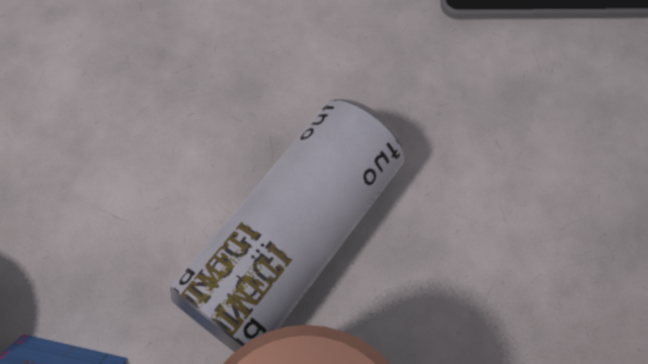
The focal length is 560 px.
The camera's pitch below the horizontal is 68 degrees.
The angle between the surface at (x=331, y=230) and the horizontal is 54 degrees.
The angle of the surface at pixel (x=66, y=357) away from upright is 41 degrees.
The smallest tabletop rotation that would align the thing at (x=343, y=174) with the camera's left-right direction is 53 degrees.
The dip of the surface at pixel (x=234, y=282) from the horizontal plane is 6 degrees.
